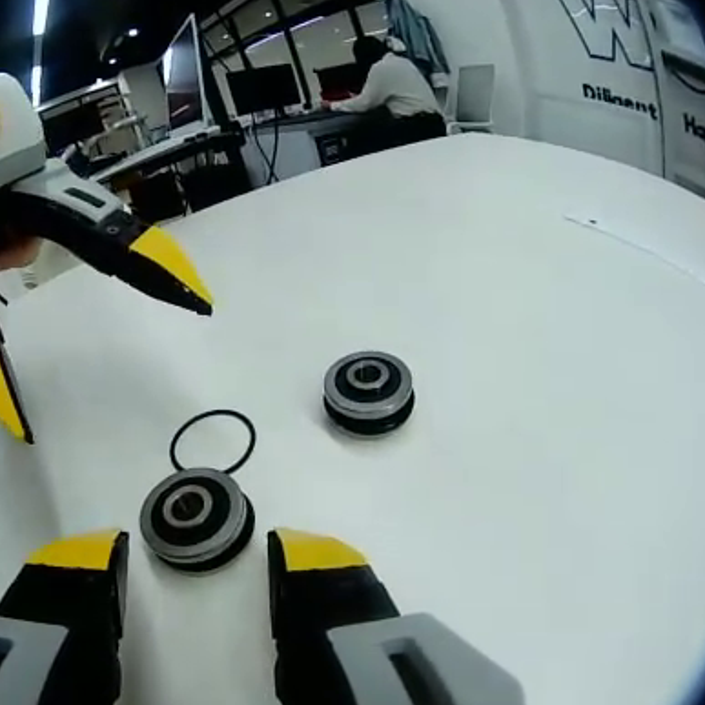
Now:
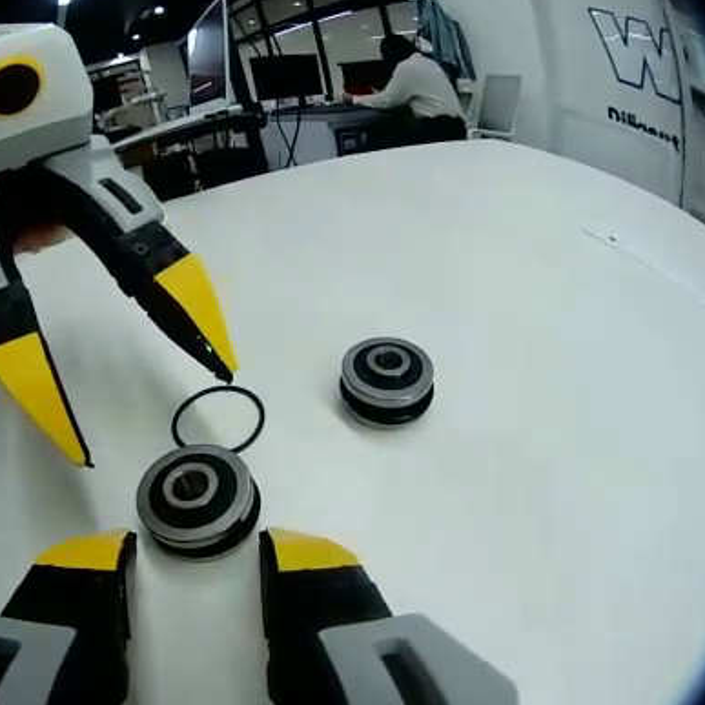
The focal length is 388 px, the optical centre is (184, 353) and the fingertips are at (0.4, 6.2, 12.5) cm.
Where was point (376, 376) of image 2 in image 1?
[356, 390]
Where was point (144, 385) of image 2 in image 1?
[141, 412]
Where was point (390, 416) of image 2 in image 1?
[374, 426]
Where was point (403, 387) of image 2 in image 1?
[384, 398]
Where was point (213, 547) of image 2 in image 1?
[211, 561]
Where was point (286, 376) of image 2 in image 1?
[273, 394]
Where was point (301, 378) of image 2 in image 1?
[287, 395]
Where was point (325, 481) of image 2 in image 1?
[314, 492]
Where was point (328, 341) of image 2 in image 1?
[313, 357]
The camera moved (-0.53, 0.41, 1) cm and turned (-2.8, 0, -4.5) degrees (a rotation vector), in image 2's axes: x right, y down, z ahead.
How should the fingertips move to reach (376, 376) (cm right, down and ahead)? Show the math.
Match in image 1: (356, 390)
Lens distortion: too large to triangulate
Estimated depth ≈ 14.4 cm
Right of the camera ≈ 7.8 cm
Down from the camera ≈ 0.9 cm
From the fingertips = (right, down, depth) - fingertips = (7.8, 0.9, 14.4) - (0.4, 6.2, 12.5) = (7.4, -5.3, 1.9) cm
Between the fingers? no
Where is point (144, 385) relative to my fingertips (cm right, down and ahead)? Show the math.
Match in image 1: (141, 412)
Lens distortion: small
With the camera's turn undone = (141, 412) rotated by (2.8, 0, 4.5) degrees = (138, 389)
Shift in x = 138 - 144 = -6 px, too small to triangulate
Estimated depth ≈ 20.8 cm
Right of the camera = (x - centre x) × depth / focal length = (144 - 184) × 20.8 / 388 = -2.1 cm
Down from the camera = (y - centre y) × depth / focal length = (385 - 353) × 20.8 / 388 = 1.7 cm
From the fingertips = (right, down, depth) - fingertips = (-2.1, 1.7, 20.8) - (0.4, 6.2, 12.5) = (-2.5, -4.5, 8.3) cm
Between the fingers? no
